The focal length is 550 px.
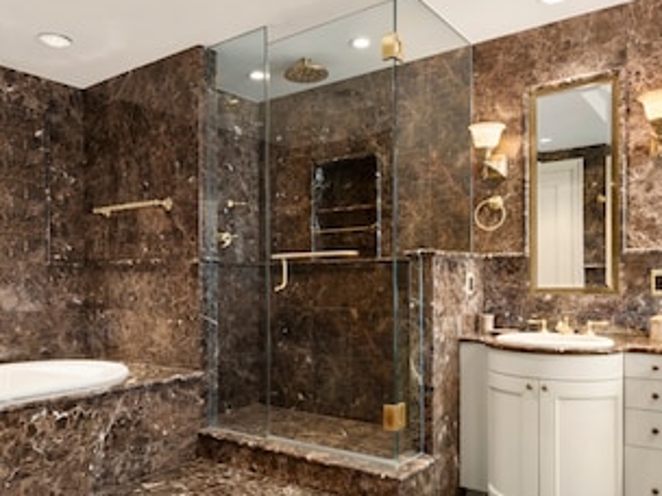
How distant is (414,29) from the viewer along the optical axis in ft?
9.54

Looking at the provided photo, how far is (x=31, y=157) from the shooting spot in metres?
3.68

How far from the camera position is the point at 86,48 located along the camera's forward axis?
131 inches

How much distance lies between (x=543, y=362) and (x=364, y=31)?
1901 millimetres

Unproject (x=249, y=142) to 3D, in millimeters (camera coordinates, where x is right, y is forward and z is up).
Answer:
(-526, 3563, 670)

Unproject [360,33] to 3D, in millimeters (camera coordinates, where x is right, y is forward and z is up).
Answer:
(157, 2989, 1136)

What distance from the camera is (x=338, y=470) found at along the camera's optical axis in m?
2.54

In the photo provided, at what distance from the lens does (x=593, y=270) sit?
2.87 meters

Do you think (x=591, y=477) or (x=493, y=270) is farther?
(x=493, y=270)

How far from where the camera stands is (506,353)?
2565 mm

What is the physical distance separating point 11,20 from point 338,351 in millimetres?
2612

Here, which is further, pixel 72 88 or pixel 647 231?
pixel 72 88

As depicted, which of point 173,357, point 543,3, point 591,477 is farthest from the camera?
point 173,357

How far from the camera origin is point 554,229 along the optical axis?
300cm

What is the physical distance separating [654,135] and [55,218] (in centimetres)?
367

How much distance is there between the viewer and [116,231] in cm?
373

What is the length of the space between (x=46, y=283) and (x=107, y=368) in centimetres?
94

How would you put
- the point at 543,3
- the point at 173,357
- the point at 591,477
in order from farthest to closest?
1. the point at 173,357
2. the point at 543,3
3. the point at 591,477

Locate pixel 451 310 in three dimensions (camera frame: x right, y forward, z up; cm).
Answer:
(64, 286, -33)

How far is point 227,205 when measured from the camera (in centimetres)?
343

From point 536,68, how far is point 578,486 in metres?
2.18

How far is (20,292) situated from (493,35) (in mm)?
3368

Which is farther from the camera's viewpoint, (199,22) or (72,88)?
(72,88)
